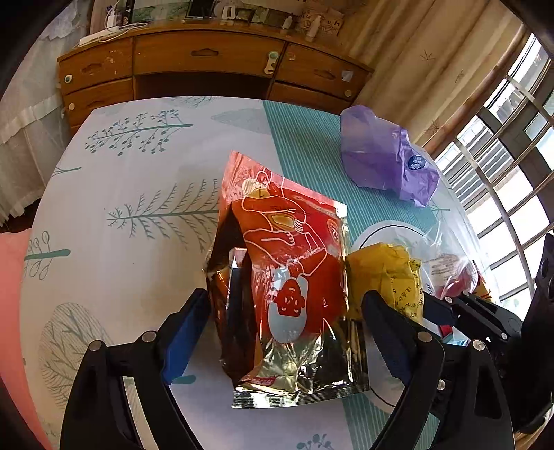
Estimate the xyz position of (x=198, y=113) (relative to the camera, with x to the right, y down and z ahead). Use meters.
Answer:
(-0.100, -0.144, 0.203)

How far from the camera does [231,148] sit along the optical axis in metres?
0.187

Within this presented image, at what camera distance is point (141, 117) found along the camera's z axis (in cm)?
17.6

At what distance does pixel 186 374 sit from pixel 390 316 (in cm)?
11.3

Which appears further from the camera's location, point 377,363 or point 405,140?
point 405,140

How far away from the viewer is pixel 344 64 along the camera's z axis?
559mm

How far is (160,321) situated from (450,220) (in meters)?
0.395

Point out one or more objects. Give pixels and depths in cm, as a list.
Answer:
- round table (121, 215): 12.3 cm
- wooden dresser (208, 62): 47.8 cm

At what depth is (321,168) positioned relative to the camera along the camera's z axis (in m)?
0.212

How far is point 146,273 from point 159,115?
18.6cm

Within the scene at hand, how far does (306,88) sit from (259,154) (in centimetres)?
66.4

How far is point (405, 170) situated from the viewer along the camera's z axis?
18.6 cm

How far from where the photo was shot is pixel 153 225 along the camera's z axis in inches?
5.08

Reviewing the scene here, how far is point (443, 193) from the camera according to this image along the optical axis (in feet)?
1.026

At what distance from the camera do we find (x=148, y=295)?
10.7cm

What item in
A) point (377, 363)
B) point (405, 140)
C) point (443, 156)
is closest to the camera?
point (377, 363)

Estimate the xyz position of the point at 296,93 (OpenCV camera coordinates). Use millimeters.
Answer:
(42, -529, 661)

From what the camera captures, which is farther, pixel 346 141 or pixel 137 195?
pixel 346 141
